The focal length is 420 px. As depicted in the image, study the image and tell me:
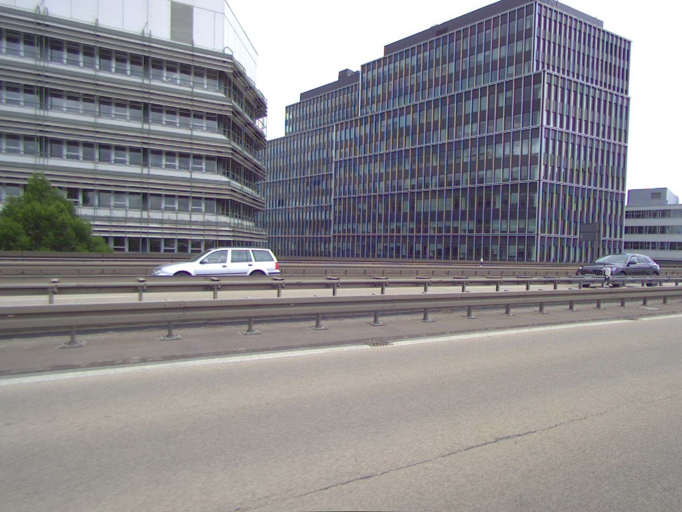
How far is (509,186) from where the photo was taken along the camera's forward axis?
70616mm

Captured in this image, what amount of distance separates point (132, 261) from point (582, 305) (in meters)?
18.1

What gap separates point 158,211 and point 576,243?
220 ft

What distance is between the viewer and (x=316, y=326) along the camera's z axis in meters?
7.97

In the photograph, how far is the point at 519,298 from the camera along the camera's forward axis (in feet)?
33.9

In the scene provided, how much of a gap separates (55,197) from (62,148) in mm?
18452

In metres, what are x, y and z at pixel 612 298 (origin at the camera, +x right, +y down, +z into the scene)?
(9.06, 1.38, 13.71)

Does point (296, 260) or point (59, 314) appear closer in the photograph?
point (59, 314)

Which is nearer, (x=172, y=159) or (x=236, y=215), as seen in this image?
(x=172, y=159)

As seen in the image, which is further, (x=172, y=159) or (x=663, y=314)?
(x=172, y=159)

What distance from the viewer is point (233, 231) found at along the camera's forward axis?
5089 centimetres

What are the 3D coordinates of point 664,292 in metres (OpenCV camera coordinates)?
(12.53, 1.34, 15.89)

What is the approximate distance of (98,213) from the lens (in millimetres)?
40202

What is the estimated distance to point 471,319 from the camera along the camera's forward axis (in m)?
9.40

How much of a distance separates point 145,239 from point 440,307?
131 feet

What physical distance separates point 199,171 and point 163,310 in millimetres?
41251

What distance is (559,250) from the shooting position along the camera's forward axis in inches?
2778

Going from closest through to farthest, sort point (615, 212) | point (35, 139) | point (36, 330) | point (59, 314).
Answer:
point (59, 314) → point (36, 330) → point (35, 139) → point (615, 212)

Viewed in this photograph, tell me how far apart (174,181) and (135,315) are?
135 ft

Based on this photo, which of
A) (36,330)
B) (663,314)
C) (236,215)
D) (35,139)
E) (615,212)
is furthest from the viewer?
(615,212)

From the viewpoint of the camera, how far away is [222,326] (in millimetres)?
7590

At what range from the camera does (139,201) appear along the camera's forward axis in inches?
1685

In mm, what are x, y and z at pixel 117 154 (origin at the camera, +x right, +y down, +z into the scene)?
(-21946, -9543, 41983)
